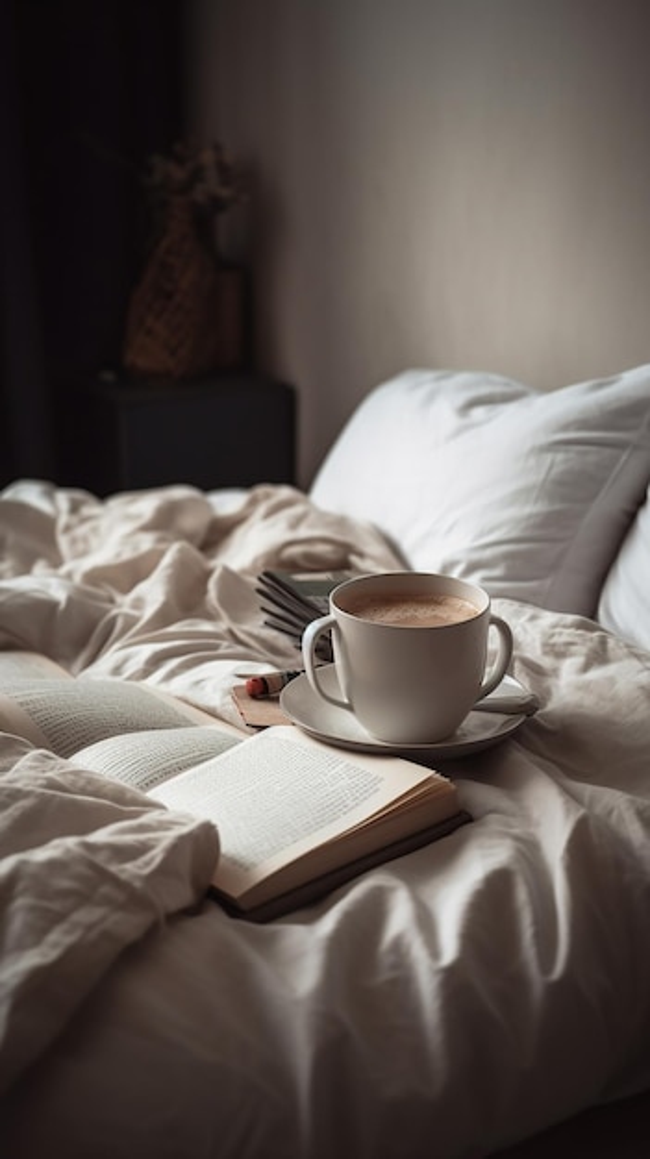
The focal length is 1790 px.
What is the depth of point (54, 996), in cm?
95.9
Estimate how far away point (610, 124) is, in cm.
175.1
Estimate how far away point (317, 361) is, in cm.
258.4
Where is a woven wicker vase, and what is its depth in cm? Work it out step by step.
Position in the image: (184, 306)
Opposite edges: (180, 378), (189, 200)
Size in pixels = √((189 − 180)² + (378 − 200)²) = 178 px
Physical size ≈ 26.5 cm
Depth = focal length × physical size ÷ size in pixels = 1790 × 26.5 ÷ 178 = 266.5 cm
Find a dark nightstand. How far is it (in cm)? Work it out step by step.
Position in the image: (180, 434)
Opposite edges: (65, 439), (295, 428)
Size in pixels = √((295 − 65)² + (439 − 428)²) = 230 px
Physical size ≈ 33.9 cm
Depth = focal length × physical size ÷ size in pixels = 1790 × 33.9 ÷ 230 = 263.8 cm
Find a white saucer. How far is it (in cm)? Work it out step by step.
Position in the image: (362, 741)
Opposite edges: (282, 710), (517, 728)
Size in pixels = √((517 − 282)² + (728 − 710)²) = 236 px
Physical size ≈ 16.1 cm
Depth = focal length × physical size ÷ size in pixels = 1790 × 16.1 ÷ 236 = 122.1 cm
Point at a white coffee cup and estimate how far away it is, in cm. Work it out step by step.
Position in the image: (410, 652)
Opposite edges: (302, 650), (512, 654)
Size in pixels = √((512 − 302)² + (654 − 650)²) = 210 px
Physical size ≈ 13.8 cm
Depth = focal length × physical size ÷ size in pixels = 1790 × 13.8 ÷ 210 = 117.6 cm
